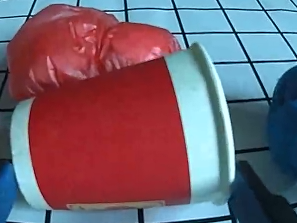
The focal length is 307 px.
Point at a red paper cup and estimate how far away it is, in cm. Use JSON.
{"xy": [121, 134], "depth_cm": 10.5}
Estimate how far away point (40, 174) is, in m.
0.108
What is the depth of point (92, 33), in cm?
15.9
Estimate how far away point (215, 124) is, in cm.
10.0
